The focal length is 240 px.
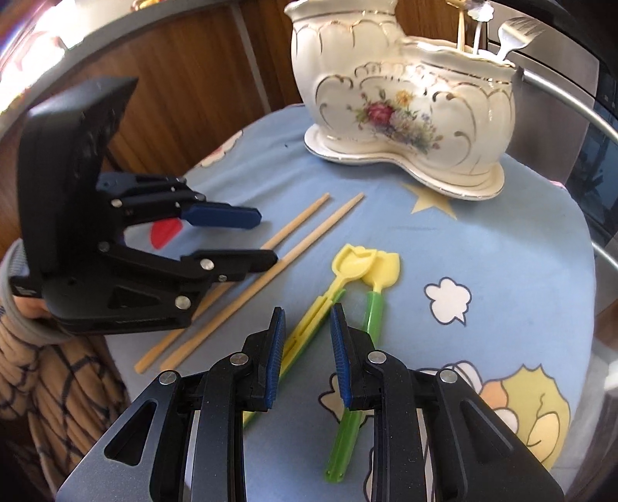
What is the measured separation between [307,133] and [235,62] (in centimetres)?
37.8

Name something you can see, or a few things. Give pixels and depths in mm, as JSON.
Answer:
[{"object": "yellow-and-green training chopsticks", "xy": [373, 315], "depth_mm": 121}]

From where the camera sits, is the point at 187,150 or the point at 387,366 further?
the point at 187,150

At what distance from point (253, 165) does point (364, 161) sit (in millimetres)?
112

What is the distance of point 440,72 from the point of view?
8.8 cm

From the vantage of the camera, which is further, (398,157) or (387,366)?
(398,157)

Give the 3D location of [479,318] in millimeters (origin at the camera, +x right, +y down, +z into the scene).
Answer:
(100, 37, 110)

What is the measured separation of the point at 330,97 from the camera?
139 mm

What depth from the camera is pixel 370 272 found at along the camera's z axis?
0.450 ft

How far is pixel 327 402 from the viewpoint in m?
0.103

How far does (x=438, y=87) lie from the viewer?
9.5 cm

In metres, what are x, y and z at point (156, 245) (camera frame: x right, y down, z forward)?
(-0.143, -0.010, 0.190)

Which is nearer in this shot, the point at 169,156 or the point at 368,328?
the point at 368,328

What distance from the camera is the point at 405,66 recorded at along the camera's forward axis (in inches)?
4.07

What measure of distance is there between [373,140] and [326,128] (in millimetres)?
39

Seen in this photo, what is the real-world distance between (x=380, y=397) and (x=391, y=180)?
167 mm

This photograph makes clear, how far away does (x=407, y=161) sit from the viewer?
0.162 metres

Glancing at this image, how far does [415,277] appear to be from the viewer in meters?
0.135
